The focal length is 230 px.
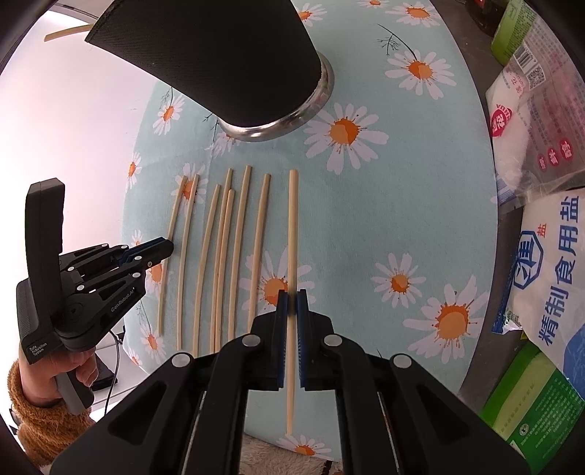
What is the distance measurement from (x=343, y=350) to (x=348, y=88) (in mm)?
185

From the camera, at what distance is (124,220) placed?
0.857 feet

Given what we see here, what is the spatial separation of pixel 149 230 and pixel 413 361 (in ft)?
0.918

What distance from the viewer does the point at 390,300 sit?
141 mm

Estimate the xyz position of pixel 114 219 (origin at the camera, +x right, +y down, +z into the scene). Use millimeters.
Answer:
(-1087, -143, 1074)

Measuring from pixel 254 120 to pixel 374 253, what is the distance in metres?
0.136

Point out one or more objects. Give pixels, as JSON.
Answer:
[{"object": "green packet", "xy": [527, 402]}]

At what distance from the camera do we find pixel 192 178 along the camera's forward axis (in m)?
0.206

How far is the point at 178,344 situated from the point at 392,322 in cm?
22.3

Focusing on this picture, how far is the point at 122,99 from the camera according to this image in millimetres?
885

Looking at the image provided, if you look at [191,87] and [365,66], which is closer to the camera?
[191,87]

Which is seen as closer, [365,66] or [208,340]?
[365,66]

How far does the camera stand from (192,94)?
0.121m

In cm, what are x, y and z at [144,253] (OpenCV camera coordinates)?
(-13.5, 1.0, 17.8)

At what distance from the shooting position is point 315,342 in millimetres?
82

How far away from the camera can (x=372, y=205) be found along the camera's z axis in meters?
0.146

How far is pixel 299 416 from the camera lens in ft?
0.545

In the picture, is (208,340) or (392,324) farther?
(208,340)
